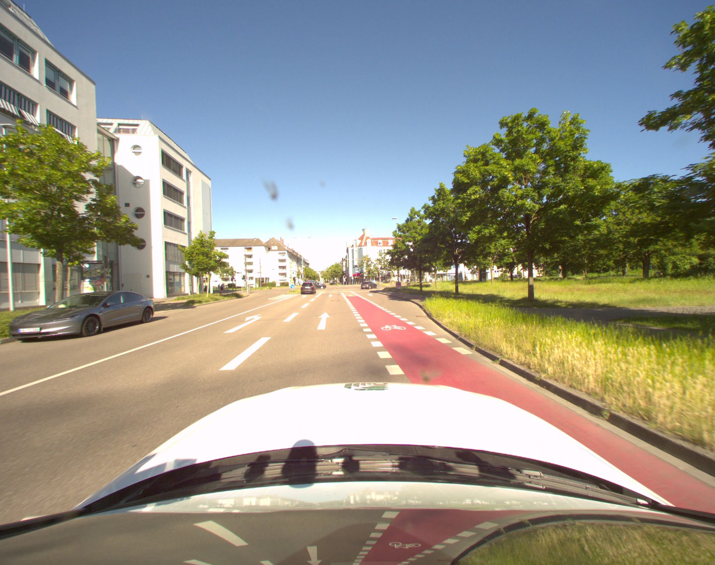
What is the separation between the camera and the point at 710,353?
3.75m

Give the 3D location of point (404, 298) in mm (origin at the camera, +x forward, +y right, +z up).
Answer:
(22478, 3542, -1481)

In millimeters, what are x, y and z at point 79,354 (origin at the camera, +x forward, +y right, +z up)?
(6278, -6656, -1703)

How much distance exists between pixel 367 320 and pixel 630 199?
8720 mm

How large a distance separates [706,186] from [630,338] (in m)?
4.76

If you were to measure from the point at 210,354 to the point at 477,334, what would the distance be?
20.6ft

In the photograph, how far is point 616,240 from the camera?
739 centimetres

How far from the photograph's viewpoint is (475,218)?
13.7m

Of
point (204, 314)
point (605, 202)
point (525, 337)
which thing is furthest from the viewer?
point (204, 314)

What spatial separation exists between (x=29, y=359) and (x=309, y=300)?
1772cm

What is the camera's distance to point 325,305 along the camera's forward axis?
59.8ft

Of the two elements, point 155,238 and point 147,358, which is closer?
point 147,358

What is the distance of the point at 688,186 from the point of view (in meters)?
6.37

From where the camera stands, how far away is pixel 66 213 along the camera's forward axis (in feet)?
34.4

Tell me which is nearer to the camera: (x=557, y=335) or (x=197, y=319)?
(x=557, y=335)

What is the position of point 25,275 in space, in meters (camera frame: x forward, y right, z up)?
(17.31, -21.80, 0.35)

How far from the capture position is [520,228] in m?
12.8

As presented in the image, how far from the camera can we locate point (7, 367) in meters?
5.49

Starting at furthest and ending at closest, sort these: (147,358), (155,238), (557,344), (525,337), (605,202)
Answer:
(155,238) > (605,202) > (147,358) > (525,337) > (557,344)

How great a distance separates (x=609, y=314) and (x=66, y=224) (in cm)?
2010

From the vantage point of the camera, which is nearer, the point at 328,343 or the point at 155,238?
the point at 328,343

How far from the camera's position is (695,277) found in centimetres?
1837

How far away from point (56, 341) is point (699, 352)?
14.9m
